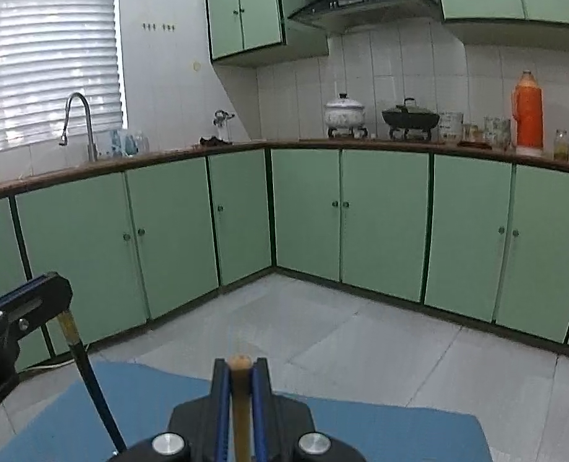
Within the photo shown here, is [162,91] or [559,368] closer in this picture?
[559,368]

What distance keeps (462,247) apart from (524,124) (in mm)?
594

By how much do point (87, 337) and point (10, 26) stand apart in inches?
64.45

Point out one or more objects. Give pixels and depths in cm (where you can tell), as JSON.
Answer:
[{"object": "blue mat", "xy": [393, 430], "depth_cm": 39.9}, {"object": "dark chopstick", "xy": [96, 387]}]

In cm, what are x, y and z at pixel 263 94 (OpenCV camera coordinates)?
(-13.6, -102.1, 270.9)

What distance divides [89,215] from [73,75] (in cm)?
92.6

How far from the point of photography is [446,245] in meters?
1.569

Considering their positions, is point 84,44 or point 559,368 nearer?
point 559,368

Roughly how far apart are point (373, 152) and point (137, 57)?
1.442 meters

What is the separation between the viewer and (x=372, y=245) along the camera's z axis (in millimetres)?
1822

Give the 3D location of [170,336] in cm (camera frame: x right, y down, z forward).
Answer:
(-50.5, 46.8, 159.8)

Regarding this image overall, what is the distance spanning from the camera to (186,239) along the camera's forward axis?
1.752m

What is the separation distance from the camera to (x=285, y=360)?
141.5cm

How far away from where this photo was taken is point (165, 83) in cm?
213.8

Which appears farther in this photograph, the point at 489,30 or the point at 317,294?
the point at 317,294

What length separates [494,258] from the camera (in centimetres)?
142.5

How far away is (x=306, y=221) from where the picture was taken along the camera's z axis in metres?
2.062

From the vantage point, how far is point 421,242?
64.76 inches
